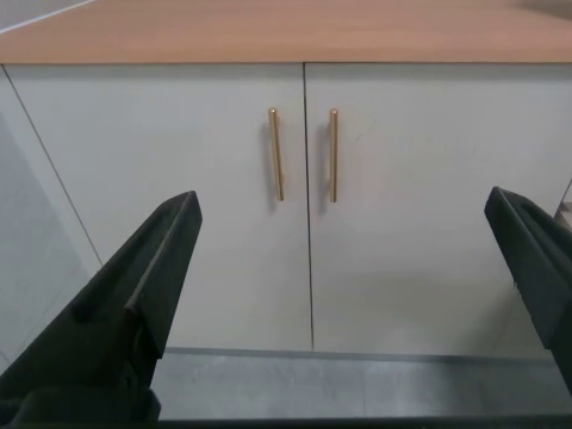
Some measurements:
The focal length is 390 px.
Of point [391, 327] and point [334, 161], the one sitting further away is point [391, 327].
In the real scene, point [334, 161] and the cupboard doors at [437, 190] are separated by 174 millimetres, point to point.
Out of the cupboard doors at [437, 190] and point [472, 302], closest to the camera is the cupboard doors at [437, 190].
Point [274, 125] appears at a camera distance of 504 millimetres.
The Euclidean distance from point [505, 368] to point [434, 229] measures 533 millimetres.
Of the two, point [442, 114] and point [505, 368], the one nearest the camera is point [442, 114].
